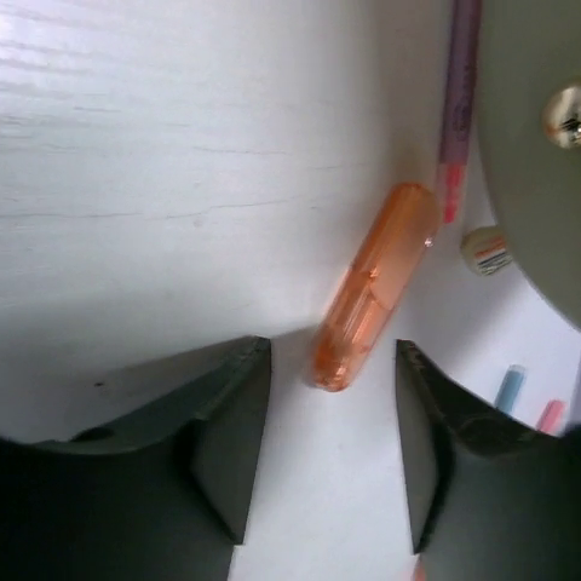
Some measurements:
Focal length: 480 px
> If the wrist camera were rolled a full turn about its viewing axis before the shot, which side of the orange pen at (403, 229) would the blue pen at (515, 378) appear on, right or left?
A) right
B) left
A)
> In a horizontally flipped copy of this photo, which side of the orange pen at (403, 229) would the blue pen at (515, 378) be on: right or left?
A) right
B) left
B)
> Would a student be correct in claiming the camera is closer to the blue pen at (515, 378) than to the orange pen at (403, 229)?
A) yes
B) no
B)
